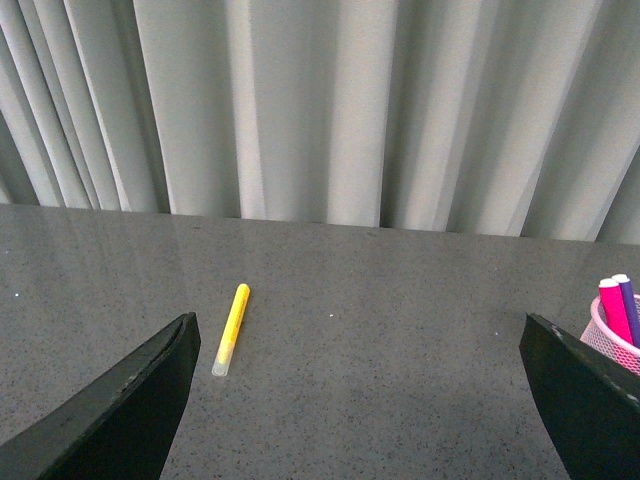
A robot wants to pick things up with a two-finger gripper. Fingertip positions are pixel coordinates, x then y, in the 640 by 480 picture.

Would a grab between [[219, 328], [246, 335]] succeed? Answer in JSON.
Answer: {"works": true}

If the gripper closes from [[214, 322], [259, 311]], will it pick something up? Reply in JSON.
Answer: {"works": true}

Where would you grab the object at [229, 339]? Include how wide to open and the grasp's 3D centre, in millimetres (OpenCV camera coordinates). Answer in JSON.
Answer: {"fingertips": [[220, 324], [250, 326]], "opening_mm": 35, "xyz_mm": [-96, 90, 453]}

